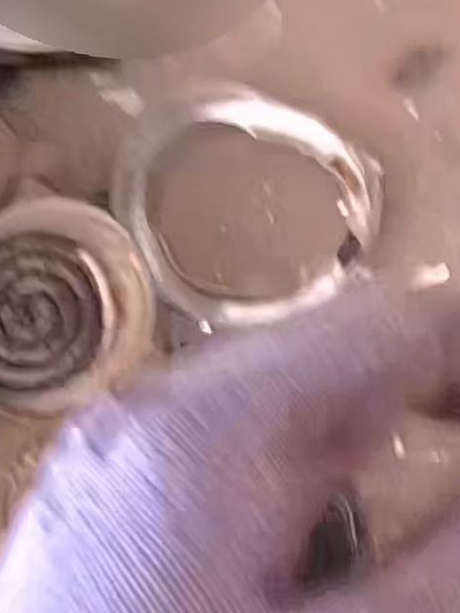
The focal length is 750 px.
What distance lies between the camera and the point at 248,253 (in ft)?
2.075

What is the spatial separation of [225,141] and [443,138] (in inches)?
7.19

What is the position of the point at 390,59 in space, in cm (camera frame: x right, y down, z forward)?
(13.9, -21.3, 63.6)

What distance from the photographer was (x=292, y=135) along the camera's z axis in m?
0.632

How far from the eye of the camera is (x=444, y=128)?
613 millimetres

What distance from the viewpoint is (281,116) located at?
25.09 inches

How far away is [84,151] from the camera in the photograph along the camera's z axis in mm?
623

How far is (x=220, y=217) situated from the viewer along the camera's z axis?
636mm

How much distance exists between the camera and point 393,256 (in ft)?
1.993

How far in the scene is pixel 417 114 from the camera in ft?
2.034

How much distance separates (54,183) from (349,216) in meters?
0.235

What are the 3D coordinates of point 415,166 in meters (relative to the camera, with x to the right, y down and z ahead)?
(0.156, -0.118, 0.616)

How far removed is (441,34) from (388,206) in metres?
0.155

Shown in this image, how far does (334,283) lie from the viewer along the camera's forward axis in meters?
0.614

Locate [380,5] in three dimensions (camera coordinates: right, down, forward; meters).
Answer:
(0.132, -0.263, 0.644)
